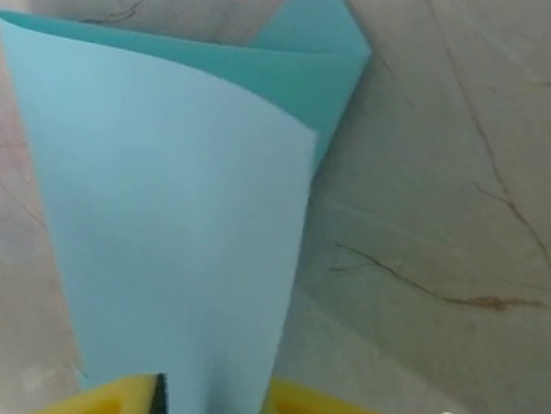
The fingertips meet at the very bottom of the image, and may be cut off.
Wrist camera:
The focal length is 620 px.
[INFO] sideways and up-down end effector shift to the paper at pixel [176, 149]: 0.1 in to the left, 1.1 in up
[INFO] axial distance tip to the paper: 1.1 in
